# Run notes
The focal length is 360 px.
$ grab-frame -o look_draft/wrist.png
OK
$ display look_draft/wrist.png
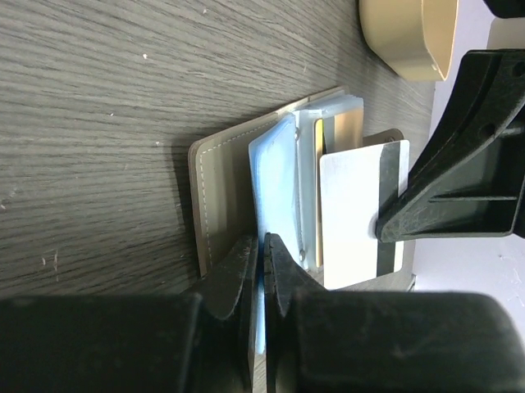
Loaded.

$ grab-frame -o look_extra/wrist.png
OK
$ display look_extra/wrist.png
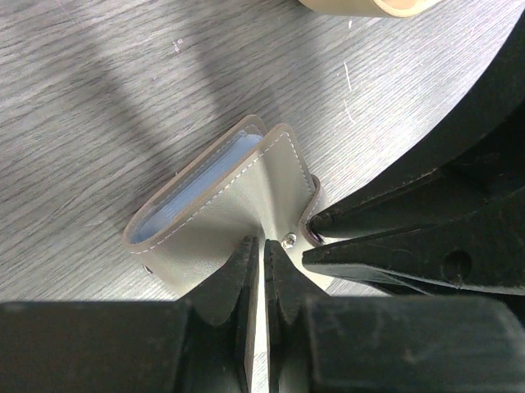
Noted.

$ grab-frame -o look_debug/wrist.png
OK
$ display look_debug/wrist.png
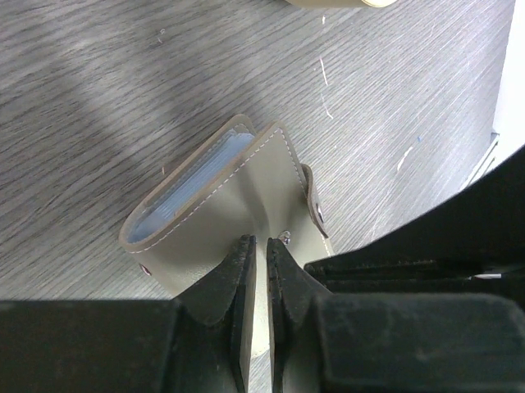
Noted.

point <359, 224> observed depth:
275 millimetres
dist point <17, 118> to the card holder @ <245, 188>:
75 millimetres
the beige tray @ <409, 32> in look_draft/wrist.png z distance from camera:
230 millimetres
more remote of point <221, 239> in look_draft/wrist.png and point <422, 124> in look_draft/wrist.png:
point <422, 124> in look_draft/wrist.png
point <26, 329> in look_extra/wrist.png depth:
32 millimetres
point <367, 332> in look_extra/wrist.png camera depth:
32 millimetres
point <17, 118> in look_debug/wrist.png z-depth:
97 millimetres
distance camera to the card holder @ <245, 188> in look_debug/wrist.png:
137 millimetres
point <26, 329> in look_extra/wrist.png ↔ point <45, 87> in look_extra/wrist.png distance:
92 millimetres
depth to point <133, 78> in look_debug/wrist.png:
117 millimetres
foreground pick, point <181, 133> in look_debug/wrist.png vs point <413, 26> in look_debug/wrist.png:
point <181, 133> in look_debug/wrist.png
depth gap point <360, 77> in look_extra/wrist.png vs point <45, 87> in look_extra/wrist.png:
89 millimetres
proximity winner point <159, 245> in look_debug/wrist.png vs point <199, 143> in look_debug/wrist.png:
point <159, 245> in look_debug/wrist.png
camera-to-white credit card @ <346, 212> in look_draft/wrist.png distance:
194 millimetres
